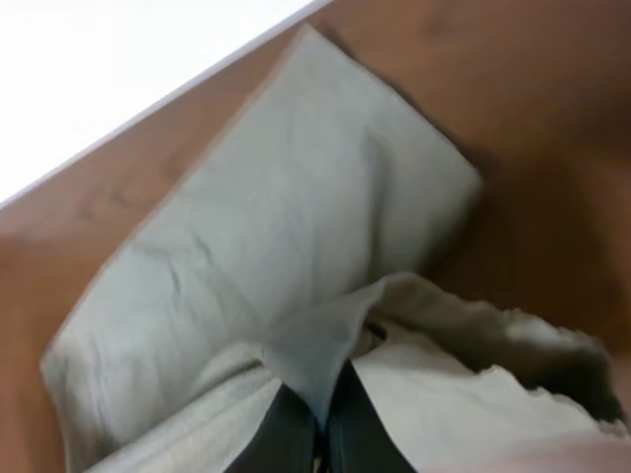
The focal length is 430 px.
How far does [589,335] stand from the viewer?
0.778ft

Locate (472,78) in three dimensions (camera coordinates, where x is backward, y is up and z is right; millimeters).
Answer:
(-309, 116, 115)

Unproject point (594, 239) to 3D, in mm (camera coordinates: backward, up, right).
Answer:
(-244, -2, 163)

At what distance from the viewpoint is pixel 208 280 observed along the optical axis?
423mm

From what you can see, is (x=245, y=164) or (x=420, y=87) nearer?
(x=420, y=87)

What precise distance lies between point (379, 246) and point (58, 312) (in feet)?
1.67

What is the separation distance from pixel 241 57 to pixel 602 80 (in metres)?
0.35

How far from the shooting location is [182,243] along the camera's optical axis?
0.46 m

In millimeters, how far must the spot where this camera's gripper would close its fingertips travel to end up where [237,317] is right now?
310

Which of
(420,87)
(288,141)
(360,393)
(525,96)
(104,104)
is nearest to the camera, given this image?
(360,393)

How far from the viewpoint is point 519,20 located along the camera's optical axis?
0.30 meters

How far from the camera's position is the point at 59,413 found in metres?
0.54

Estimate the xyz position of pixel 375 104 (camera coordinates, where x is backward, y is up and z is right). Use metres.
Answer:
(-0.349, 0.109, 0.049)

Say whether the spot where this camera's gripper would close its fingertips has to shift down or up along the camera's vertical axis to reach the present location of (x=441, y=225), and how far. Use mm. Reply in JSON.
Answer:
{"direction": "up", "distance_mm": 42}

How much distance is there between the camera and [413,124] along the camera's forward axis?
32.5 centimetres

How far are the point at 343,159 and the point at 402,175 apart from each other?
0.06 meters

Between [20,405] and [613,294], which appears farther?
[20,405]

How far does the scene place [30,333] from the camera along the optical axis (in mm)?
641

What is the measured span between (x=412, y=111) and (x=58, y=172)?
0.62m

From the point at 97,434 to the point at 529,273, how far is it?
481 mm

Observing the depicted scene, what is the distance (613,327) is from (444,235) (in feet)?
0.36

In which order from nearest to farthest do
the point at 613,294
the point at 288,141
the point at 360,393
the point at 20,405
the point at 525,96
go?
the point at 360,393
the point at 613,294
the point at 525,96
the point at 288,141
the point at 20,405

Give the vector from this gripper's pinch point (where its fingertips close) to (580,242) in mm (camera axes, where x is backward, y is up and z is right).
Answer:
(-153, 31, 156)

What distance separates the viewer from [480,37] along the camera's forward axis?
1.020 ft

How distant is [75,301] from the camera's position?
0.58 meters

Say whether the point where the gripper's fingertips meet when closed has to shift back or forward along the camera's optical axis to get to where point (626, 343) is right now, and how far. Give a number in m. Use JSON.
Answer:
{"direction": "forward", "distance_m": 0.132}
